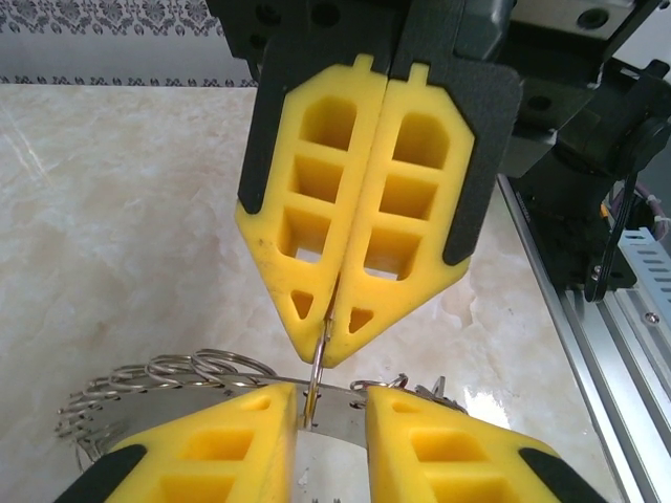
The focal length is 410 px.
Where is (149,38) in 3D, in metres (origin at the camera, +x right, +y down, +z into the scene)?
(-0.262, -0.317, 0.597)

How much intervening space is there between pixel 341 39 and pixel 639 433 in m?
0.324

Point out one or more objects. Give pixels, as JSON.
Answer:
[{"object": "keyring", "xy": [179, 367]}]

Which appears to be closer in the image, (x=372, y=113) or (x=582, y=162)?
(x=372, y=113)

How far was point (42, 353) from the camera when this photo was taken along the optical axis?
0.306m

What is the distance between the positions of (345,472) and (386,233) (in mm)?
221

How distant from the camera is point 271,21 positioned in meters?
0.106

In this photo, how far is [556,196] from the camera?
37.9 centimetres

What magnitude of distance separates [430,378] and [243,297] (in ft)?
0.525

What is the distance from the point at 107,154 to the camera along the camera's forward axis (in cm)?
46.6

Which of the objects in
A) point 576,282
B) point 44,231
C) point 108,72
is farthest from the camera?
point 108,72

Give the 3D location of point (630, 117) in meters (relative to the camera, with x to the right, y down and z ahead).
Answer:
(0.215, -0.098, 0.291)

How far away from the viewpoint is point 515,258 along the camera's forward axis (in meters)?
0.373

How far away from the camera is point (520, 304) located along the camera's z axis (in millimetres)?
340

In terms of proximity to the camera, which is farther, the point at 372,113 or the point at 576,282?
the point at 576,282

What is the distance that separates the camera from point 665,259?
1.226ft

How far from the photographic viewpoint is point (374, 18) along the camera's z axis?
8.3cm
